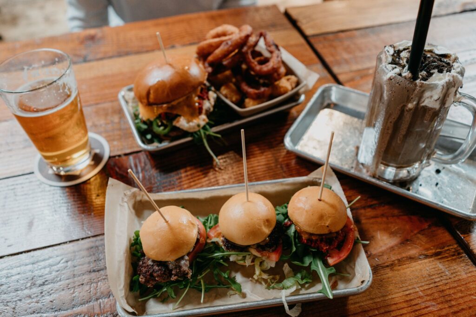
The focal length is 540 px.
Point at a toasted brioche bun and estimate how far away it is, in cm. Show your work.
Location: (168, 80)
Endpoints: (134, 92), (204, 67)
Size in the image = sqrt((204 - 134)**2 + (92 - 67)**2) = 74 px
Physical size ~ 9.7 cm
Distance = focal length * physical size / size in the image = 540 * 9.7 / 74 = 70.8 cm
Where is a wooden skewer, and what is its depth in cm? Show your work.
Location: (244, 163)
Endpoints: (242, 129), (247, 201)
Size in the image = sqrt((247 - 242)**2 + (201 - 129)**2) = 72 px
Physical size ~ 7.4 cm
Distance = focal length * physical size / size in the image = 540 * 7.4 / 72 = 55.5 cm
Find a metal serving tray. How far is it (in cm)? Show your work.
Location: (187, 139)
Endpoints: (130, 127), (303, 100)
Size in the image = sqrt((303 - 130)**2 + (127 - 100)**2) = 175 px
Physical size ~ 23.1 cm
Distance = focal length * physical size / size in the image = 540 * 23.1 / 175 = 71.3 cm
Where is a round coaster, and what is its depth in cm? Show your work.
Location: (83, 173)
Endpoints: (41, 180), (108, 151)
Size in the image = sqrt((108 - 41)**2 + (180 - 151)**2) = 73 px
Physical size ~ 9.5 cm
Distance = focal length * physical size / size in the image = 540 * 9.5 / 73 = 70.3 cm
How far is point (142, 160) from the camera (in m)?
0.694
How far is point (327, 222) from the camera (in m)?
0.553
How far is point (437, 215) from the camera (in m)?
0.613
